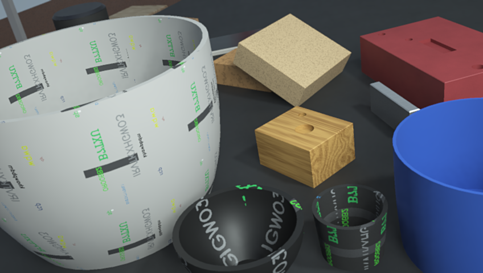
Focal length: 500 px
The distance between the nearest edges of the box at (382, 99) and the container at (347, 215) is 13 cm.
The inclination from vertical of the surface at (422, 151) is 3°.
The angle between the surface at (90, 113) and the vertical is 0°.
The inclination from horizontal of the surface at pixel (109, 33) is 90°.
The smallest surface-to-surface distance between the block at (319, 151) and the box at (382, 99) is 5 cm.
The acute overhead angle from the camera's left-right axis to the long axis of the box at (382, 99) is 75°.
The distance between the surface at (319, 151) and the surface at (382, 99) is 12 cm.
